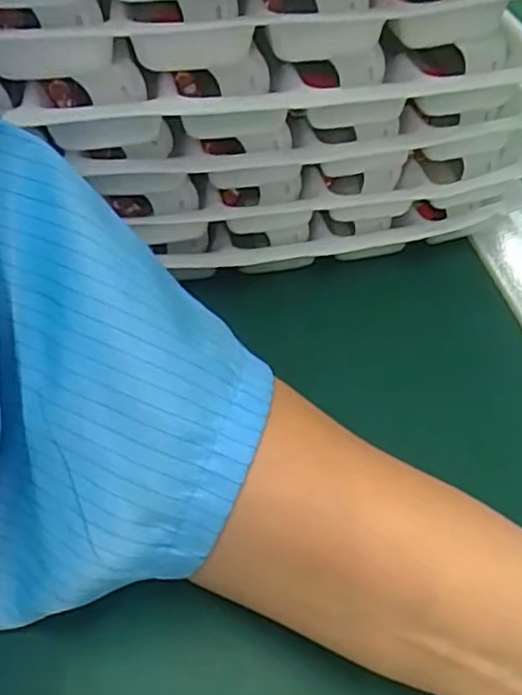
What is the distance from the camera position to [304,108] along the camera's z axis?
0.242 meters

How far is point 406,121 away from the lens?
276 mm

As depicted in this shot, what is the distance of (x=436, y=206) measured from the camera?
314 millimetres

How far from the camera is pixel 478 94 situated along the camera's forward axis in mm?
261

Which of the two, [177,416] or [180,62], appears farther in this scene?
[180,62]

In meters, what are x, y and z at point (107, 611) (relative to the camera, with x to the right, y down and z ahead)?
(-0.050, 0.086, 0.217)

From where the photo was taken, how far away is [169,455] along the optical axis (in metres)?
0.185

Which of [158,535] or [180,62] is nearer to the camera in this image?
[158,535]

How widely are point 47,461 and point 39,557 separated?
0.099 ft

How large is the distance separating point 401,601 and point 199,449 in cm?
6.8

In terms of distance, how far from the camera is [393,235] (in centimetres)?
31.5

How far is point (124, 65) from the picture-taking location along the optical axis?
24.2 cm

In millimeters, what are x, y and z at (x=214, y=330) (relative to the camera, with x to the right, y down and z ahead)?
(-15, -6, 219)

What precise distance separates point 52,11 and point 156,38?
0.033 m

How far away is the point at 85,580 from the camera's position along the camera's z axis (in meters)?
0.195

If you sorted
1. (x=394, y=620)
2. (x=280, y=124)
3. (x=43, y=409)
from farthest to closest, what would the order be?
(x=280, y=124) → (x=43, y=409) → (x=394, y=620)

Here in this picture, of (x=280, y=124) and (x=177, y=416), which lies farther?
(x=280, y=124)

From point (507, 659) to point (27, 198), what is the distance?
7.42 inches

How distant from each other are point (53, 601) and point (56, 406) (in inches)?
2.33

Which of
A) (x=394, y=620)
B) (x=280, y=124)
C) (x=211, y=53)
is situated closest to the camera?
(x=394, y=620)

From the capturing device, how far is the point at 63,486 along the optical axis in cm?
19.6

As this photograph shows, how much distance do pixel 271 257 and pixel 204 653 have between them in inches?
6.83

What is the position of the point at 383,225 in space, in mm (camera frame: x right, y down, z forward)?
(62, -62, 325)
